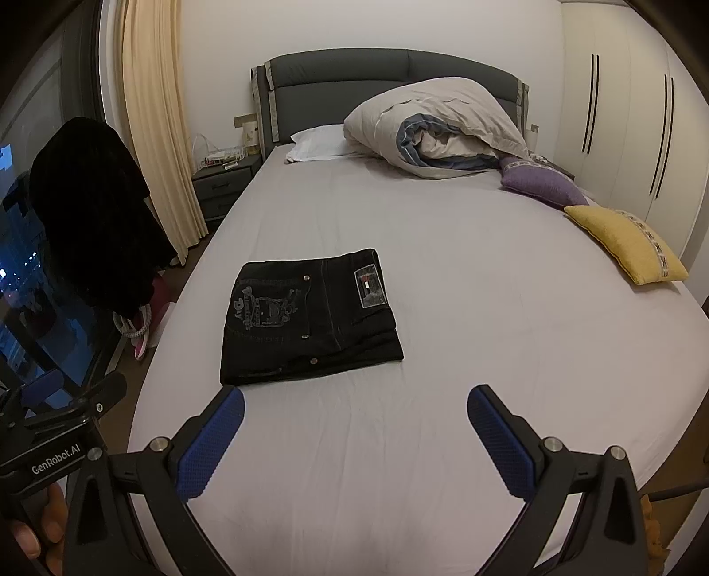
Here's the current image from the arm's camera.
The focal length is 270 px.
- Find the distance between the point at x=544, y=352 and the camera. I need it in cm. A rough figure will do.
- 36 centimeters.
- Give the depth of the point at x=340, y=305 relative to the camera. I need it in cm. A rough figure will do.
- 42 centimeters.
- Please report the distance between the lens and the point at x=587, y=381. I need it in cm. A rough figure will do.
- 31 centimeters.
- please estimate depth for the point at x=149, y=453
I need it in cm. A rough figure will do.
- 6 centimeters.
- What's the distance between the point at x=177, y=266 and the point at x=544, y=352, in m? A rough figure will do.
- 1.97 meters.
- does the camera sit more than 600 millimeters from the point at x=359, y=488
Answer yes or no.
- No.
